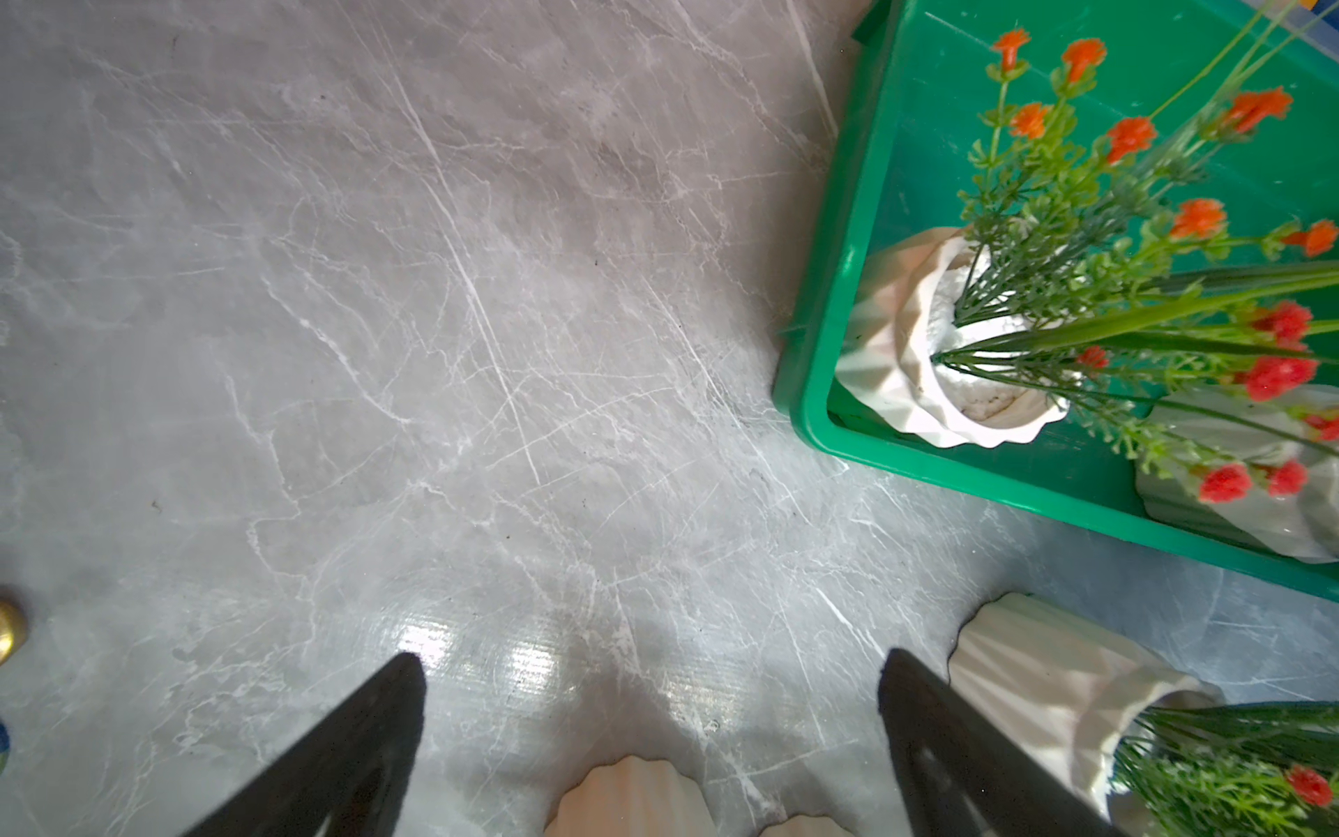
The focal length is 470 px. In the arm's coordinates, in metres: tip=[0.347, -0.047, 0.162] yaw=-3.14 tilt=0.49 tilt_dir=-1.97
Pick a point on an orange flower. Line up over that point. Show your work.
Orange flower: pixel (1201, 219)
Where the gripper would land: (597, 512)
Error right in the image: about 0.128 m
Error up in the image: about 0.092 m
Image right, in the arm's axes = (cos(yaw), sin(yaw)) = (cos(-3.14), sin(-3.14)) = (-1.000, -0.002)
Image up, in the arm's axes = (-sin(yaw), cos(yaw)) = (0.002, -1.000)
Move = error right * image right + error up * image up = 0.128 * (-1.000, -0.002) + 0.092 * (0.002, -1.000) = (-0.128, -0.092) m
Target = tip + move = (0.347, -0.047) + (-0.128, -0.092) = (0.219, -0.139) m
Length of the move = sqrt((-0.128)^2 + (-0.092)^2) = 0.158 m
Lined up already (within 0.02 m)? 0.158 >= 0.02, so no
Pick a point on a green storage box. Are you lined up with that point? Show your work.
Green storage box: pixel (923, 91)
Where the gripper would land: (597, 512)
Error right in the image: about 0.179 m
Error up in the image: about 0.213 m
Image right, in the arm's axes = (cos(yaw), sin(yaw)) = (cos(-3.14), sin(-3.14)) = (-1.000, -0.002)
Image up, in the arm's axes = (-sin(yaw), cos(yaw)) = (0.002, -1.000)
Move = error right * image right + error up * image up = 0.179 * (-1.000, -0.002) + 0.213 * (0.002, -1.000) = (-0.179, -0.213) m
Target = tip + move = (0.347, -0.047) + (-0.179, -0.213) = (0.168, -0.260) m
Length of the move = sqrt((-0.179)^2 + (-0.213)^2) = 0.278 m
Lined up (within 0.02 m)? 0.278 >= 0.02, so no
